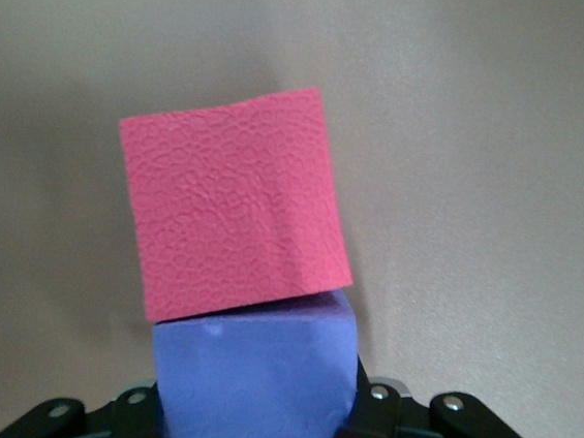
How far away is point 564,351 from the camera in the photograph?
16.2 centimetres

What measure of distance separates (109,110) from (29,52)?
0.048 m

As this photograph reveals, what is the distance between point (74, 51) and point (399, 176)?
6.20 inches

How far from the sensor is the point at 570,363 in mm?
162

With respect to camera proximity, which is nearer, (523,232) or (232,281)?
(232,281)

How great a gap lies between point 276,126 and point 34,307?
0.469 ft

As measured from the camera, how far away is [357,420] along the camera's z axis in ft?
0.324

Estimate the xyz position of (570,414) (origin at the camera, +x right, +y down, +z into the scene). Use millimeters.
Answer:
(112, 79, 161)

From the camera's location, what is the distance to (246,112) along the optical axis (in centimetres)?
10.9

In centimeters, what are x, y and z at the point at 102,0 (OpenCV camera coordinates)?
(-8.8, -10.1, 18.2)

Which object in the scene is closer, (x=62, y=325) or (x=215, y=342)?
(x=215, y=342)

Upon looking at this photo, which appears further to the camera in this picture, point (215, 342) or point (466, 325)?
point (466, 325)

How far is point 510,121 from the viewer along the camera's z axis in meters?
0.169

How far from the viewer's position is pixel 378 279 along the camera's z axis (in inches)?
6.59

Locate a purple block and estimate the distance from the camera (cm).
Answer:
(257, 380), 10.3 cm

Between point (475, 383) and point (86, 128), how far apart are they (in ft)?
0.657

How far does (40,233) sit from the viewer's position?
17.6 cm

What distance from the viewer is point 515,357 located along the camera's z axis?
0.535 feet
